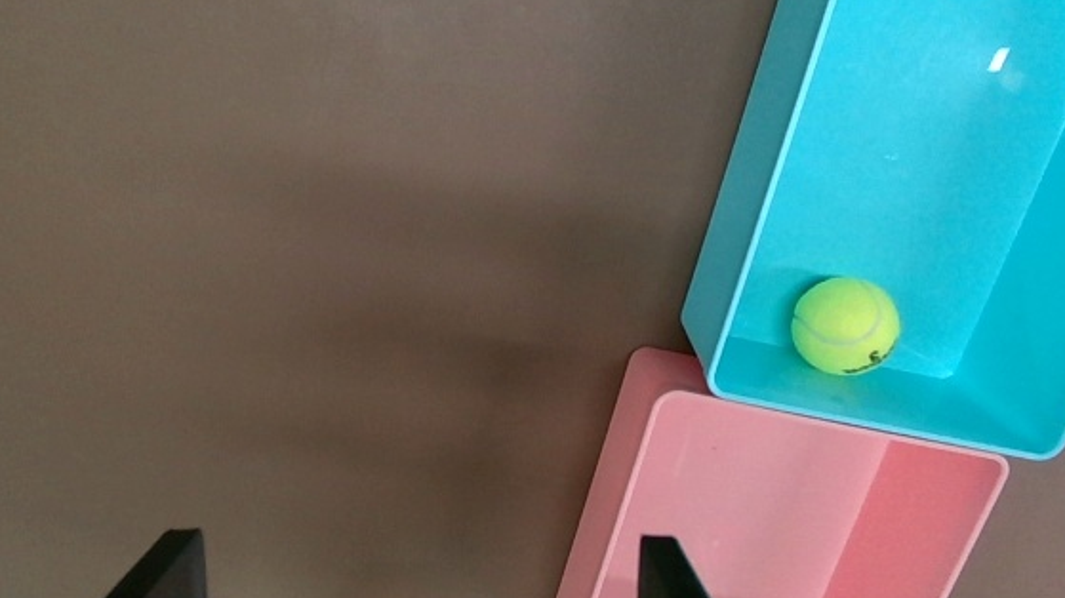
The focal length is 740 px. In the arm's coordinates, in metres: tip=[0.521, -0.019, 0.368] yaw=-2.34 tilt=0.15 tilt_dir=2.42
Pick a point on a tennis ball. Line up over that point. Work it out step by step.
Tennis ball: pixel (846, 320)
Where the gripper would land: (452, 231)
Offset right in the picture ≈ 0.264 m
Offset up in the picture ≈ -0.054 m
Picture right, in the arm's axes = (cos(yaw), sin(yaw)) = (cos(-2.34), sin(-2.34)) = (-0.696, -0.718)
Picture up, in the arm's axes = (-sin(yaw), cos(yaw)) = (0.718, -0.696)
Move = offset right * picture right + offset up * picture up = 0.264 * (-0.696, -0.718) + (-0.054) * (0.718, -0.696) = (-0.223, -0.152) m
New position = tip + move = (0.521, -0.019) + (-0.223, -0.152) = (0.298, -0.171) m
Length of the move = sqrt((-0.223)^2 + (-0.152)^2) = 0.270 m
Lined up before the move (within 0.02 m)? 0.270 >= 0.02, so no
